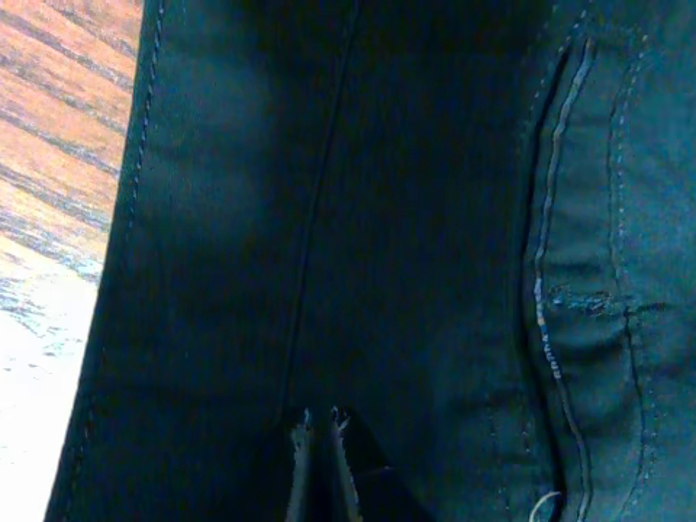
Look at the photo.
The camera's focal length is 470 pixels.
| point (551,293) or point (222,68) nearer camera | point (222,68) |
| point (682,63) z distance from camera | 6 in |
| point (344,36) z distance from camera | 5 in |
